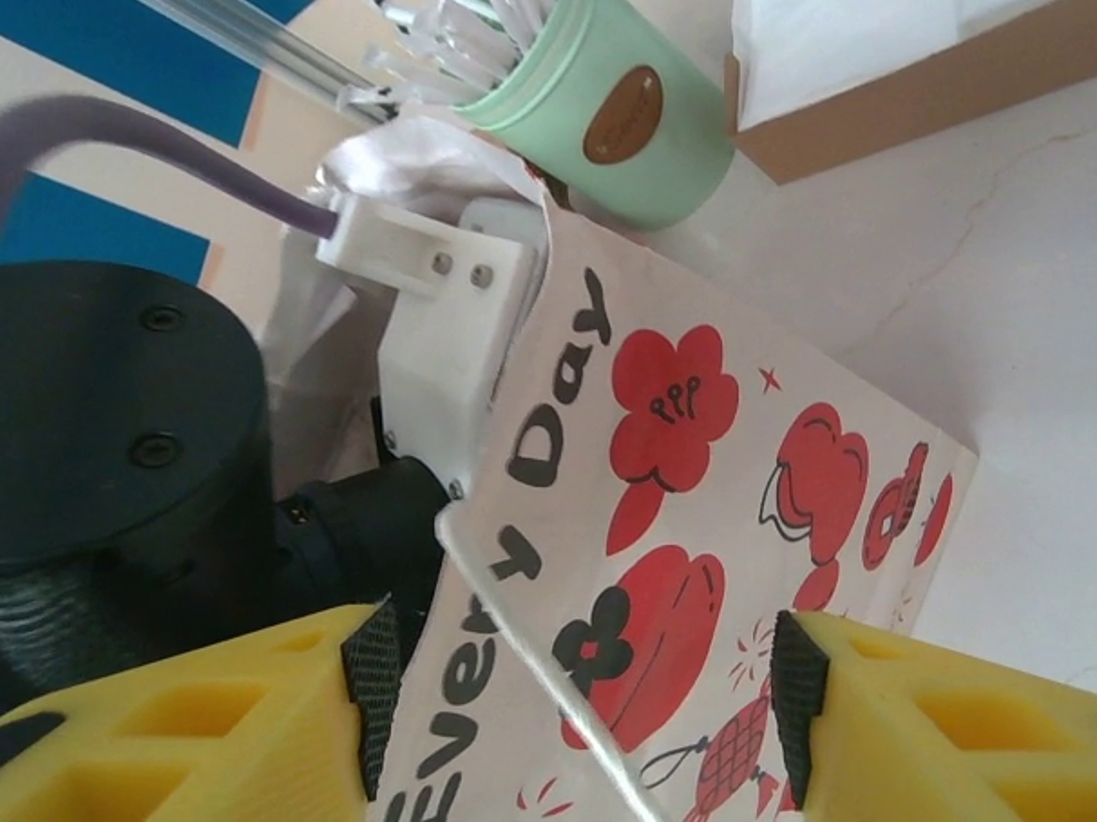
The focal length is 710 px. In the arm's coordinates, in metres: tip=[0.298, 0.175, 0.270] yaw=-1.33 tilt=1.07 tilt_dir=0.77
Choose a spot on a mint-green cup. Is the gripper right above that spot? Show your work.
Mint-green cup: pixel (605, 105)
Spot straight below the gripper: (1041, 668)
Offset right in the image ≈ -0.122 m
Offset up in the image ≈ 0.279 m
Image right, in the arm's axes = (cos(yaw), sin(yaw)) = (cos(-1.33), sin(-1.33)) = (0.238, -0.971)
Image up, in the arm's axes = (-sin(yaw), cos(yaw)) = (0.971, 0.238)
Move = offset right × image right + offset up × image up = -0.122 × (0.238, -0.971) + 0.279 × (0.971, 0.238) = (0.242, 0.185) m
New position = tip + move = (0.298, 0.175) + (0.242, 0.185) = (0.540, 0.360) m
Length of the move = √(0.242² + 0.185²) = 0.305 m
Lined up (within 0.02 m)? 0.305 ≥ 0.02, so no
